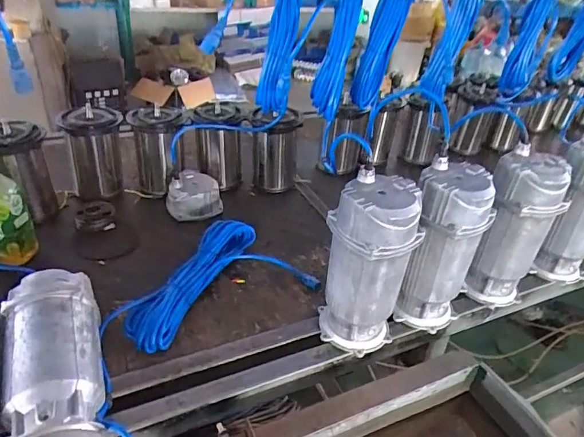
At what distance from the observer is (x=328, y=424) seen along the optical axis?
684mm

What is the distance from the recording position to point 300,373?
757 millimetres

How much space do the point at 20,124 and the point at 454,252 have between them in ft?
3.141

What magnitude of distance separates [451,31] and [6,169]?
1.054 meters

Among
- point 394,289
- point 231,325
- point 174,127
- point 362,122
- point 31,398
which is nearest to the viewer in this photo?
point 31,398

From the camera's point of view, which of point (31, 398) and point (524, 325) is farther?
point (524, 325)

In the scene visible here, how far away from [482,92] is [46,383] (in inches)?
58.64

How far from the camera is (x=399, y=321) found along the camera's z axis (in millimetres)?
855

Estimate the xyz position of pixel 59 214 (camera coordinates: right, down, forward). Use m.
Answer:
(-0.604, -0.010, 1.167)

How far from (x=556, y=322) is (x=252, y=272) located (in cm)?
168.3

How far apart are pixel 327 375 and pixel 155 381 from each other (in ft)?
0.949

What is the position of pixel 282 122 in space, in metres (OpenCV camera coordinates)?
(-0.024, -0.245, 1.145)

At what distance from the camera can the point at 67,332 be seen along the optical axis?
64.1 cm

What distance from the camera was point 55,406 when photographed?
55.8cm

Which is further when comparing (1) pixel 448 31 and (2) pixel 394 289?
(1) pixel 448 31

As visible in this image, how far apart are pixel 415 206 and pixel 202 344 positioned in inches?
17.11

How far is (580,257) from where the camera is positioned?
3.176 feet

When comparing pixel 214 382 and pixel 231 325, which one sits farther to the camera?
pixel 231 325

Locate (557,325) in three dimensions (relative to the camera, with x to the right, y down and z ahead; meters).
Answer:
(1.184, 0.475, 1.997)

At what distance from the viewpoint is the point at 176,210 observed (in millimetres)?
1112

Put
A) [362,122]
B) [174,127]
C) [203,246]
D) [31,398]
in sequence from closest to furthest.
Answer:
[31,398], [203,246], [174,127], [362,122]

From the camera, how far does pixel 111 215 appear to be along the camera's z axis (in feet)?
3.691

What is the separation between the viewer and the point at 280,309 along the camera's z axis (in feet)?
2.816
